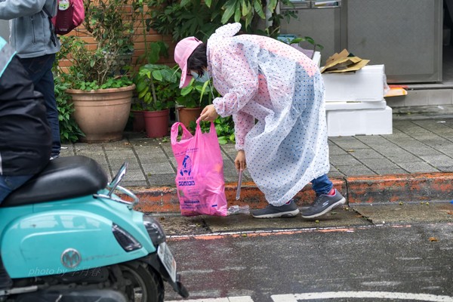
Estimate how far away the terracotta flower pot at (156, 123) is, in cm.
1602.9
